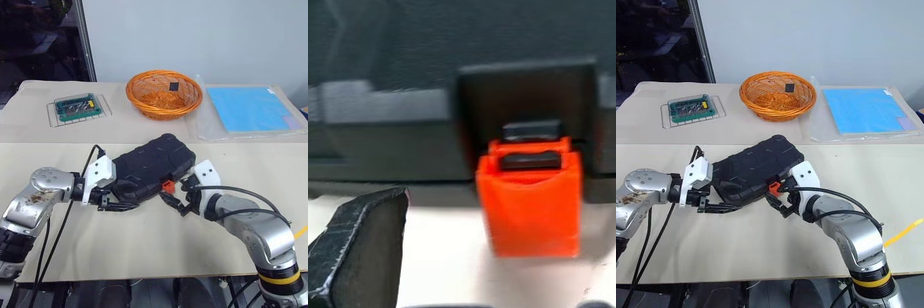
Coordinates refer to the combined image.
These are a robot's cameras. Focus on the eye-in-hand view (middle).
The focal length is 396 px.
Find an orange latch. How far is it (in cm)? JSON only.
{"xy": [528, 200], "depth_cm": 11.0}
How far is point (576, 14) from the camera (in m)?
0.11
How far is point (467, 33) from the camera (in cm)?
11.1
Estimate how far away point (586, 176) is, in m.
0.12
